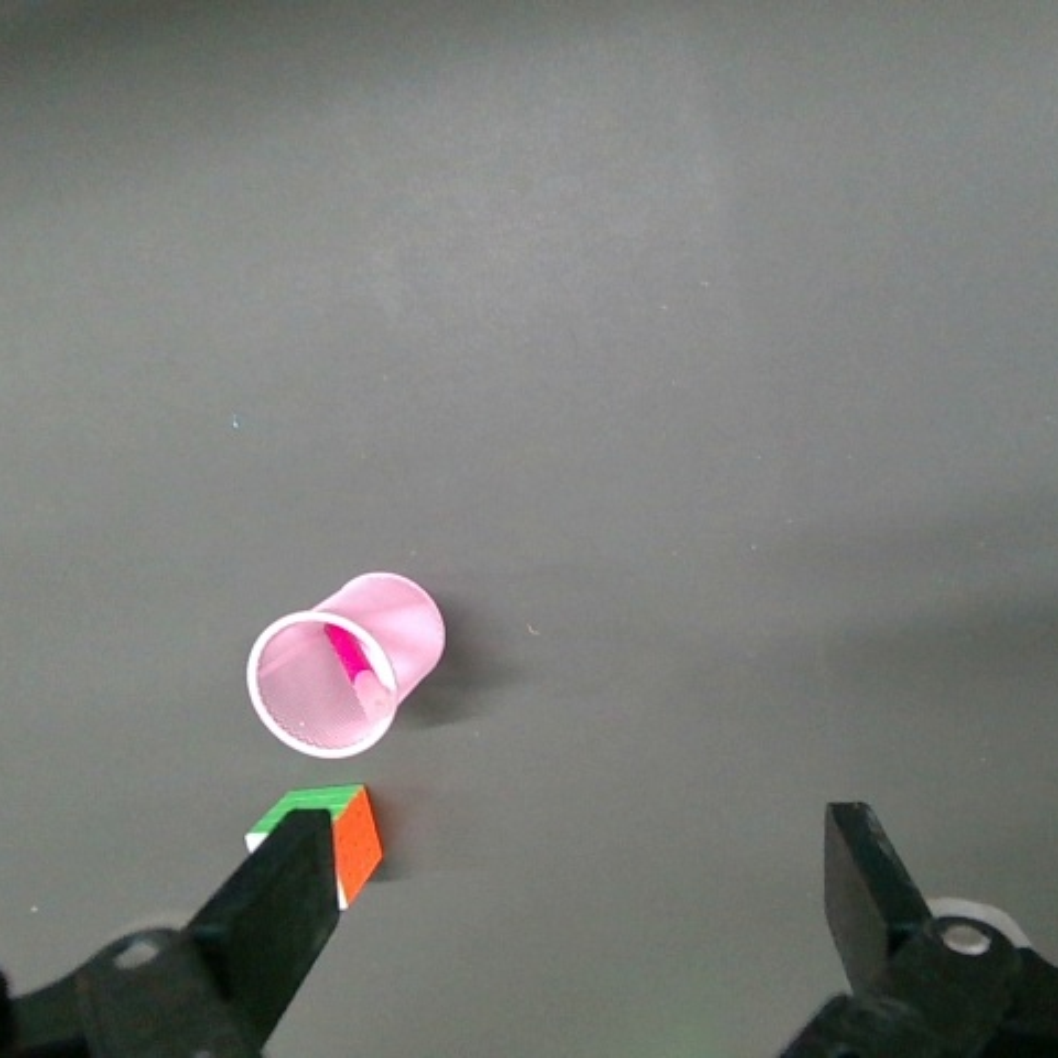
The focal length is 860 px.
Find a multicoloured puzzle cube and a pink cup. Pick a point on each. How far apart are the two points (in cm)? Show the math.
Multicoloured puzzle cube: at (349, 803), depth ≈ 59.6 cm
Pink cup: at (333, 666), depth ≈ 55.4 cm
Gap in the image plane ≈ 10.2 cm
Depth gap = 59.6 - 55.4 = 4.2 cm
Distance = √(gap in the image plane² + depth gap²) = √(10.2² + 4.2²) = 11.0 cm
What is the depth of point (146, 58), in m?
0.52
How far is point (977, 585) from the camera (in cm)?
52.8
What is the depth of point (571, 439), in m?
0.54
